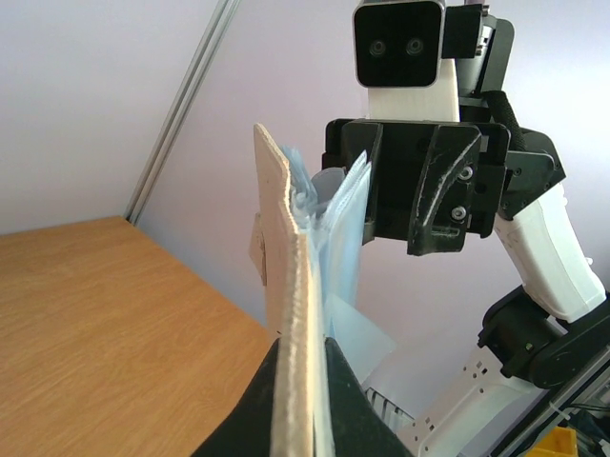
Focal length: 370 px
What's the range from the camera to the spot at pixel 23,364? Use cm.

Its depth is about 49.1 cm.

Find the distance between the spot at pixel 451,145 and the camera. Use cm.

I'd say 17.1 cm.

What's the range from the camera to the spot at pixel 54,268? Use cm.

66.2 cm.

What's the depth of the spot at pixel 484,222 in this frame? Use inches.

8.4 in.

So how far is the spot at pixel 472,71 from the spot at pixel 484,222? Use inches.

Around 4.2 in.

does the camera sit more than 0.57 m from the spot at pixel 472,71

nope

